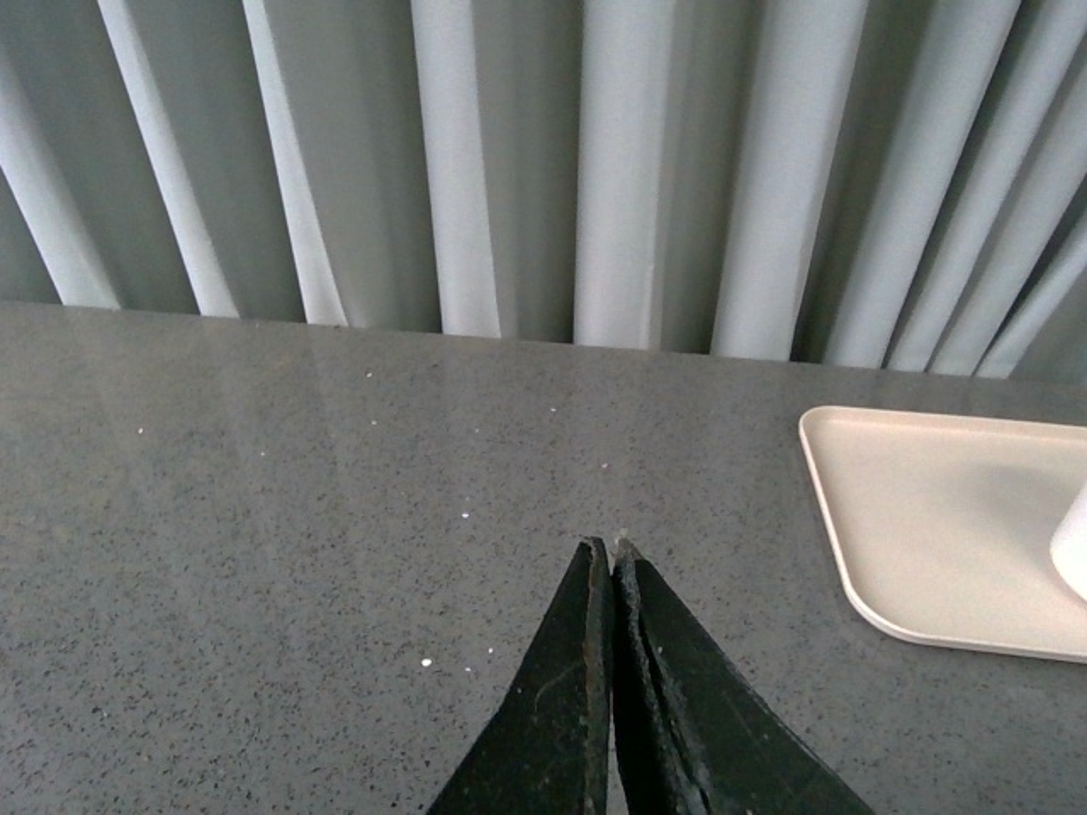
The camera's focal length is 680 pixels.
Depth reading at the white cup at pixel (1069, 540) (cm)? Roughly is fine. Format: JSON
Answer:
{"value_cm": 39}
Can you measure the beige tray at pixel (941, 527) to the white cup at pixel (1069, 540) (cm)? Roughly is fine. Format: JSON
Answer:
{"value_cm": 7}
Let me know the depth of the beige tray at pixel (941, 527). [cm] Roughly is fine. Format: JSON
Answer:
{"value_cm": 43}
